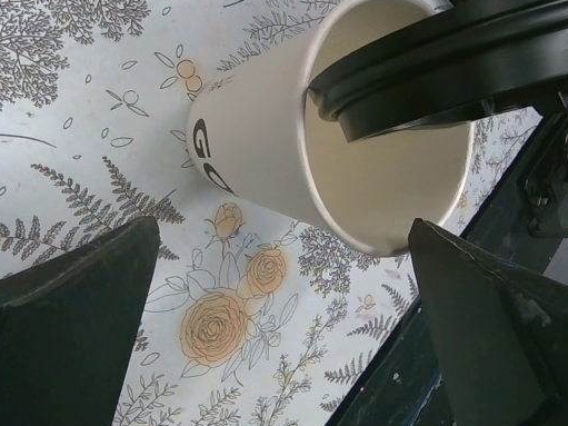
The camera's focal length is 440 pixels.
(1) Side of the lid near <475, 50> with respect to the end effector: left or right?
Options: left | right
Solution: right
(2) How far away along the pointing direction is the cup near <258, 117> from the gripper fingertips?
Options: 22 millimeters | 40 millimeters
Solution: 22 millimeters
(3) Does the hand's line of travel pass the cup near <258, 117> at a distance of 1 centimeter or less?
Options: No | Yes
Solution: No
